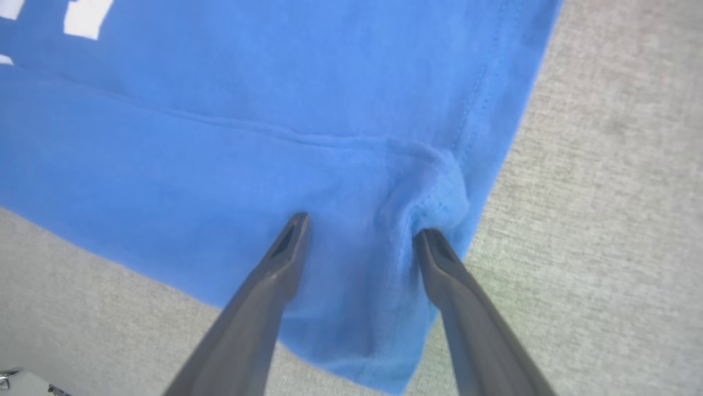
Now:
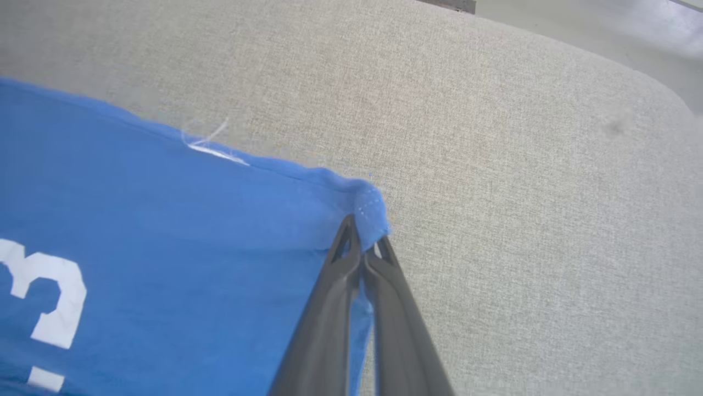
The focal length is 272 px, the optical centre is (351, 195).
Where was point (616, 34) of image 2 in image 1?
out of view
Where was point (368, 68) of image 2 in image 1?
out of view
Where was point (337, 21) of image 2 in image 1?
out of view
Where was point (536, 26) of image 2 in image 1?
out of view
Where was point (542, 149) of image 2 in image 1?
out of view
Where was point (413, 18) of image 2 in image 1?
out of view
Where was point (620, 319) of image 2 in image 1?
out of view
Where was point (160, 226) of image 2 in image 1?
[189, 43]
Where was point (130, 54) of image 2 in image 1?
out of view
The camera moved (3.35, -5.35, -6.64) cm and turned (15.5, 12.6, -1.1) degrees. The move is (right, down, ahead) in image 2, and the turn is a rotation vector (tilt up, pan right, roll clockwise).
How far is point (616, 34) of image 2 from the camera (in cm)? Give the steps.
Same point in image 1: out of view, so can't triangulate
Depth ~ 73.5 cm
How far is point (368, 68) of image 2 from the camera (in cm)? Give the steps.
Same point in image 1: out of view, so can't triangulate
Depth ~ 22.2 cm
